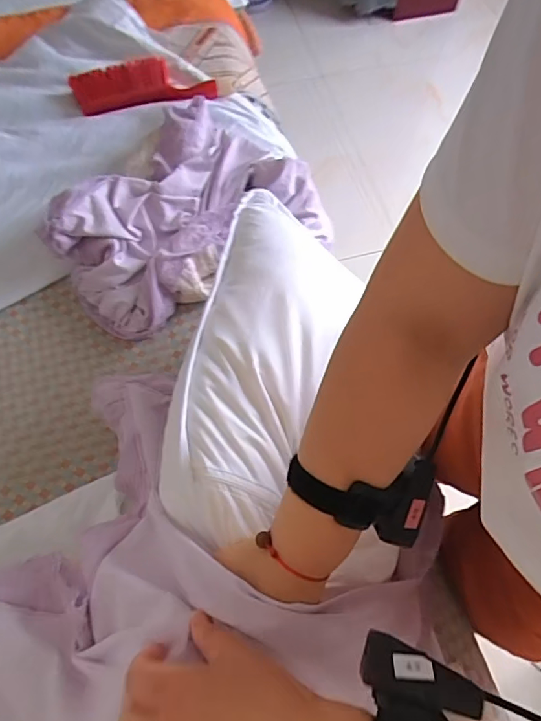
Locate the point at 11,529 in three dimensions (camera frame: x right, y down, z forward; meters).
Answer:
(-0.333, 0.218, 0.644)

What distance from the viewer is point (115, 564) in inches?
18.03

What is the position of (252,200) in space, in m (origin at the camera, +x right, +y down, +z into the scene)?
(-0.024, -0.207, 0.649)

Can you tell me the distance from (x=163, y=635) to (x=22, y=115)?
2.775 feet

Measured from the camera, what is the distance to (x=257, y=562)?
395mm

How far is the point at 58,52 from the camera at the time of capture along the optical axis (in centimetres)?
85.9

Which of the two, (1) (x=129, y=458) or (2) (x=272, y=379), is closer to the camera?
(2) (x=272, y=379)

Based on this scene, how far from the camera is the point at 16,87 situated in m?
0.847

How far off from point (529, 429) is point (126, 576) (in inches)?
14.05

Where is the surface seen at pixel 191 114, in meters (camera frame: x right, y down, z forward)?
(-0.127, -0.397, 0.807)

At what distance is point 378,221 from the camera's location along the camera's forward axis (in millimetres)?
1901

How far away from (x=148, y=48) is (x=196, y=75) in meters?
0.089

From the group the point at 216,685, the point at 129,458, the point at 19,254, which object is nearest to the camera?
the point at 216,685

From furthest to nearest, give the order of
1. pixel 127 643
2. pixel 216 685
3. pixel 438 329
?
pixel 127 643, pixel 216 685, pixel 438 329

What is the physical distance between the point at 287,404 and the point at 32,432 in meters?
0.416

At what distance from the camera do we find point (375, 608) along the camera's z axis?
0.465m

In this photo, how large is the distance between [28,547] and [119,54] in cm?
83.4

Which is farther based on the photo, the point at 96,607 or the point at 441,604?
the point at 441,604

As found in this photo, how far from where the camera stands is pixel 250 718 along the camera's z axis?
312mm

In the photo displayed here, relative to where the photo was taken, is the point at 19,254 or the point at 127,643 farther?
the point at 19,254

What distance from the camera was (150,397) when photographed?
2.062 ft

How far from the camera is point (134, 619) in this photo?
0.397 m

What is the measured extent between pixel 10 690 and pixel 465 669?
0.498 metres
